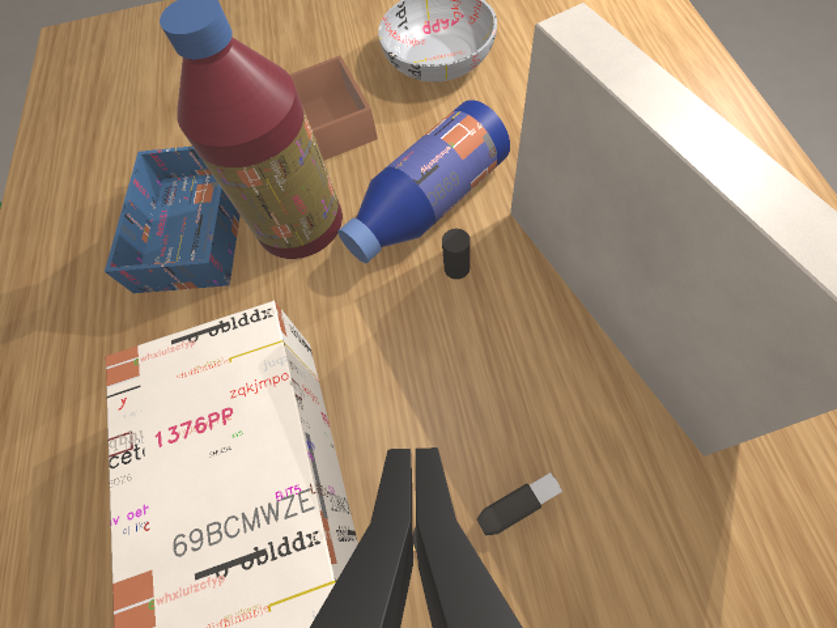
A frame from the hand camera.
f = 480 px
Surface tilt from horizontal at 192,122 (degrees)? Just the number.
57
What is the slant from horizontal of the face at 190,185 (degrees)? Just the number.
0
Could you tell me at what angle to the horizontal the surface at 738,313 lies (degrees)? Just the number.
90
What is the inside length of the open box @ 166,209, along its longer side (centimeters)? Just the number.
11
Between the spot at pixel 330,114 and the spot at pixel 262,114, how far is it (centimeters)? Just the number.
18
